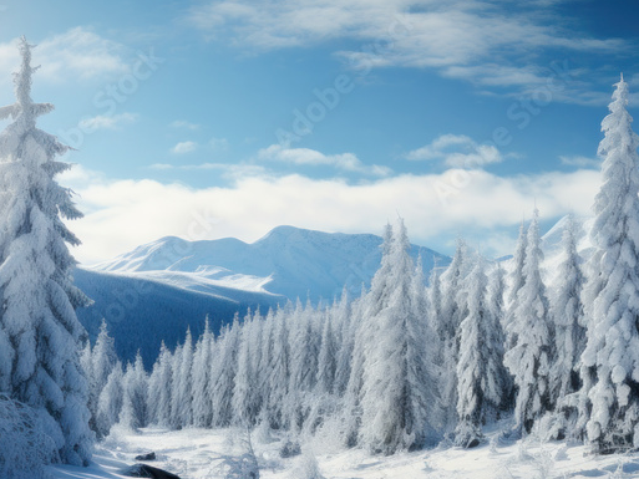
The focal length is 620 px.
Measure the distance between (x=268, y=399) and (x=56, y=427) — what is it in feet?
157

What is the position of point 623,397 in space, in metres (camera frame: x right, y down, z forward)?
(10.74, 5.60, 20.34)

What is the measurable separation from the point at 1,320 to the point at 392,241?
22.5 m

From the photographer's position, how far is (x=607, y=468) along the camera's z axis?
17.7m

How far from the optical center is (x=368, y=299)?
1674 inches

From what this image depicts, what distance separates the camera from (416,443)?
33.4 metres

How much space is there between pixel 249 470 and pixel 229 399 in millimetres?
61290

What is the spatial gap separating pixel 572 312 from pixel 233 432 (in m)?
20.9

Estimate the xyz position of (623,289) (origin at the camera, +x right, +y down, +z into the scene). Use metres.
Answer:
(10.95, 1.78, 20.91)

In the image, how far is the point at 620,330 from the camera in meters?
20.5

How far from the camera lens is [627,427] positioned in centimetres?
2038

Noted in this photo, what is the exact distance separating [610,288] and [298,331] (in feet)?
151

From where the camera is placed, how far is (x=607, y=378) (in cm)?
2108

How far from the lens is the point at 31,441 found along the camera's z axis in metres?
13.9

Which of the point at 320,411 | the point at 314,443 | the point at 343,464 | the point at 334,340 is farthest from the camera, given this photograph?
the point at 334,340

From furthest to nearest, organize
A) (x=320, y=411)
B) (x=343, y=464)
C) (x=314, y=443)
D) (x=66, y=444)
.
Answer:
1. (x=320, y=411)
2. (x=314, y=443)
3. (x=343, y=464)
4. (x=66, y=444)

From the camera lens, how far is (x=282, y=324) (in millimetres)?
67895

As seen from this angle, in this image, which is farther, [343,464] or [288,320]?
[288,320]

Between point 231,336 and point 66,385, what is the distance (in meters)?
56.9

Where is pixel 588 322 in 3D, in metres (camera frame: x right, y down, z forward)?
(10.86, 3.36, 23.57)

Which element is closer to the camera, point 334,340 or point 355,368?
point 355,368

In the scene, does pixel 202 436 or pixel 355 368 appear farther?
pixel 202 436

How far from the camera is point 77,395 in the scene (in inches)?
777
